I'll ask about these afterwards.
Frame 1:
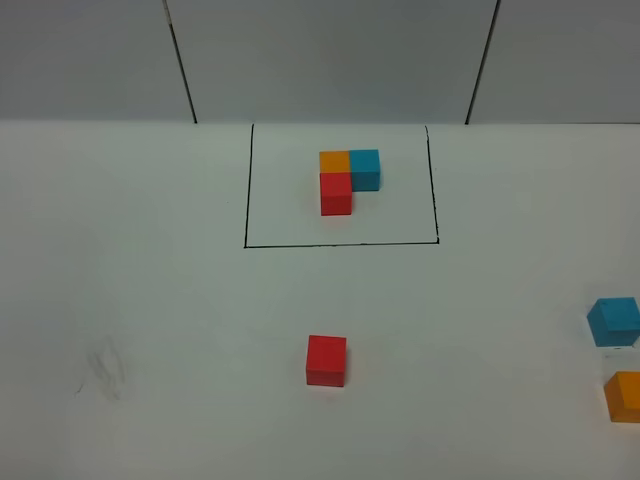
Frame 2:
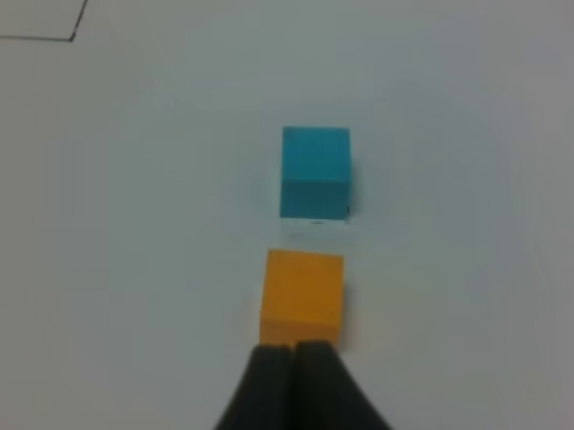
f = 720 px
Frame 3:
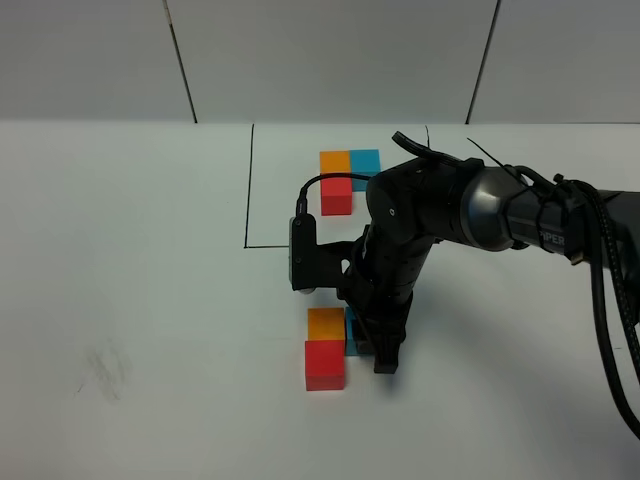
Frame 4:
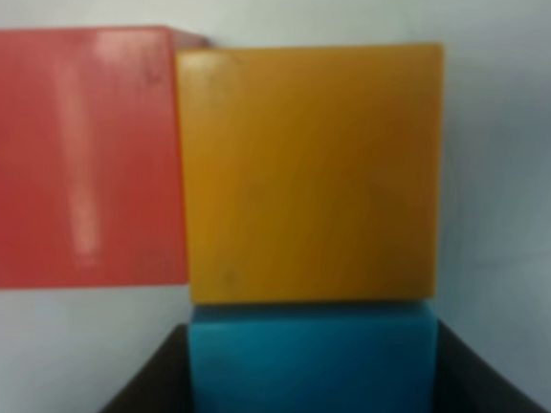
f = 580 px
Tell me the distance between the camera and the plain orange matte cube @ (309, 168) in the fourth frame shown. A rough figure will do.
10 cm

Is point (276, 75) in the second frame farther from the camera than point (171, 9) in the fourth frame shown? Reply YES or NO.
YES

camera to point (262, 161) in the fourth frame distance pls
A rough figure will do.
10 cm

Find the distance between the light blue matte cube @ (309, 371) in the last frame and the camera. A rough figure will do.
10 cm

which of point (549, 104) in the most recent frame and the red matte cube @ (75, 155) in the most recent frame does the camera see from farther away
point (549, 104) in the most recent frame

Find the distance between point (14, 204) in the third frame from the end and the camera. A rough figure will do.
43 cm

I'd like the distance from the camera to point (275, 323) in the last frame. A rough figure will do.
10 cm

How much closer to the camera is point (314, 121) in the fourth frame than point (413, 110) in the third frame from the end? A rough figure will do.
40 cm

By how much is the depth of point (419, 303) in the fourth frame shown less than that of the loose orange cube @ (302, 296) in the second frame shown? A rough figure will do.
26 cm

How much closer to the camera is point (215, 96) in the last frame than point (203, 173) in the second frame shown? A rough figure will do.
36 cm

